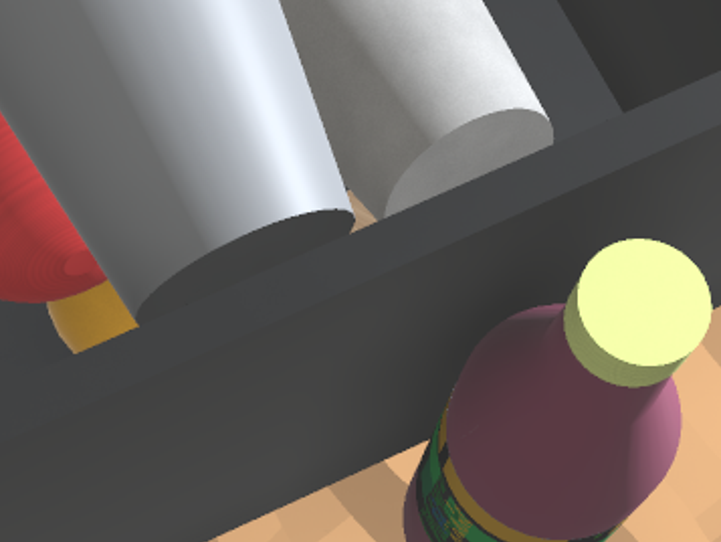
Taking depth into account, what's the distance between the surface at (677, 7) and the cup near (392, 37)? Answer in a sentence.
The distance from the surface at (677, 7) to the cup near (392, 37) is 10.3 centimetres.
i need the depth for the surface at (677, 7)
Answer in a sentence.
Looking through the camera, the surface at (677, 7) is about 64.9 centimetres away.
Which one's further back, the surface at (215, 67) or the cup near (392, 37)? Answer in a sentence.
Seen from the camera, of the surface at (215, 67) and the cup near (392, 37) the further one is the cup near (392, 37).
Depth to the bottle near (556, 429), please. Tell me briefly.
The depth of the bottle near (556, 429) is 51.0 centimetres.
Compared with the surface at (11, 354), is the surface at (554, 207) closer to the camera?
Yep
